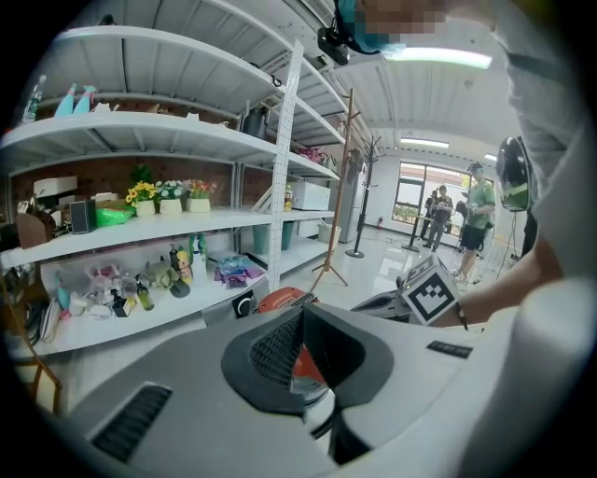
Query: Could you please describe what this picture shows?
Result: It is a fisheye view over a gripper with dark jaws in a bright room, with white shelves of assorted items on the left, coat stands in the middle, and several people on the right, one of them close to the camera.
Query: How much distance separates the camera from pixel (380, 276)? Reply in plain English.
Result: I'd estimate 58.2 inches.
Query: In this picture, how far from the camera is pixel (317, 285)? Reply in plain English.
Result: I'd estimate 48.2 inches.
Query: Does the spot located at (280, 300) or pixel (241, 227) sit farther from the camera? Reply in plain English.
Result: Pixel (241, 227) is the farther one.
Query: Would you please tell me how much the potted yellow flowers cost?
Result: I'm afraid the photo doesn't show a price, so I can't tell how much they cost.
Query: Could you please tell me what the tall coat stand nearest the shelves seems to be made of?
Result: It seems to be made of brown wood.
